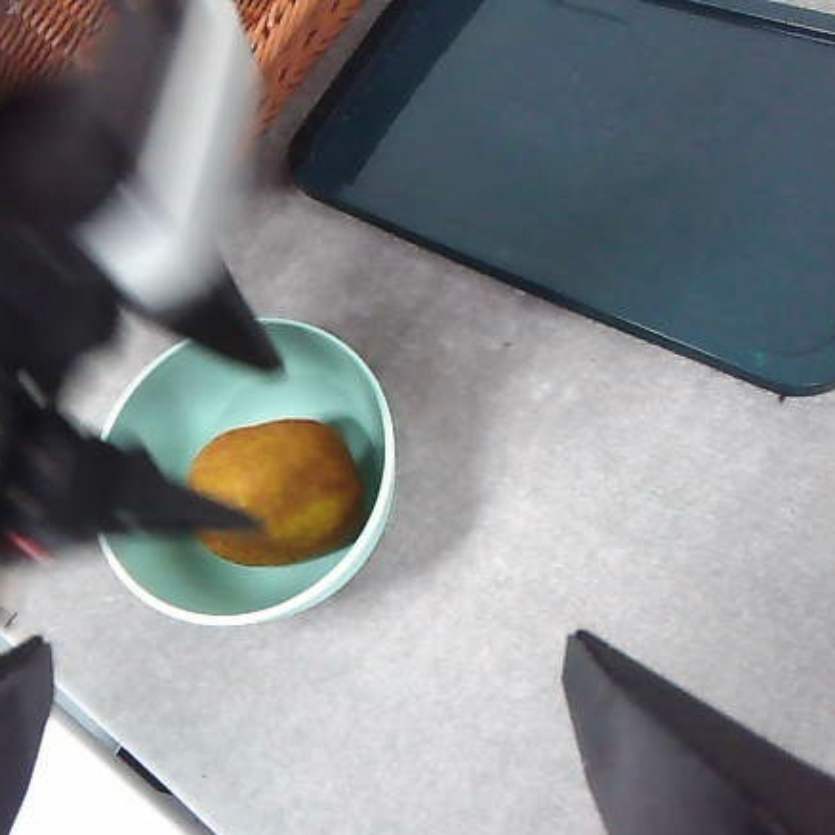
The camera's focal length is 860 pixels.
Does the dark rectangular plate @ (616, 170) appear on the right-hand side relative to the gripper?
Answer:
Yes
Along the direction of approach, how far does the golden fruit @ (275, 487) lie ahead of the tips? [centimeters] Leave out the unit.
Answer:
19.0
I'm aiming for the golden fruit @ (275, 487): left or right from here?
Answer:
left
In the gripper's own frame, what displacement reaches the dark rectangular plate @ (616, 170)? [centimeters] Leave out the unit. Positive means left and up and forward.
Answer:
[-13.2, 5.2, 28.7]
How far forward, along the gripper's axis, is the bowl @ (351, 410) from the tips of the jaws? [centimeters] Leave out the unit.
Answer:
23.4
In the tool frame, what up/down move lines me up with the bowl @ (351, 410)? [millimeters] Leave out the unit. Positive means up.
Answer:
-39
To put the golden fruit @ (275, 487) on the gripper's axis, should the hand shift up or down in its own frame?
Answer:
down
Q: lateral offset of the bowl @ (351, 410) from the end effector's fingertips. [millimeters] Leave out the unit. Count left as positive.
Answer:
-17
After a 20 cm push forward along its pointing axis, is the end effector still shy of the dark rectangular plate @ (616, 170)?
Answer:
Yes
